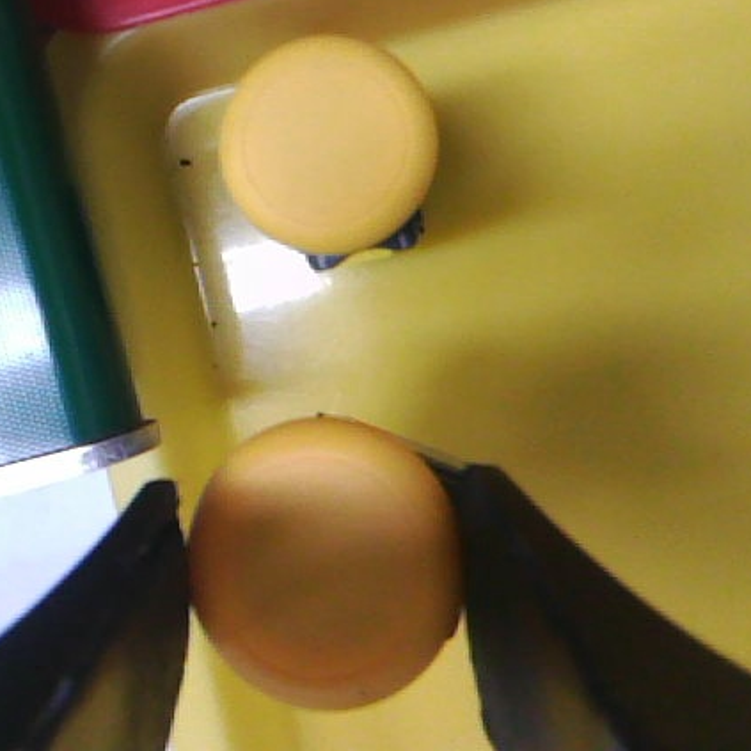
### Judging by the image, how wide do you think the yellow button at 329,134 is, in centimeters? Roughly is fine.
4cm.

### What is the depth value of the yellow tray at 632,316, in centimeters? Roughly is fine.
22cm.

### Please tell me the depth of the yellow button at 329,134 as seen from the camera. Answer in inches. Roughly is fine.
6in.

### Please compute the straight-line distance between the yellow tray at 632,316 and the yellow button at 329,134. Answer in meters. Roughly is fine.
0.11m.

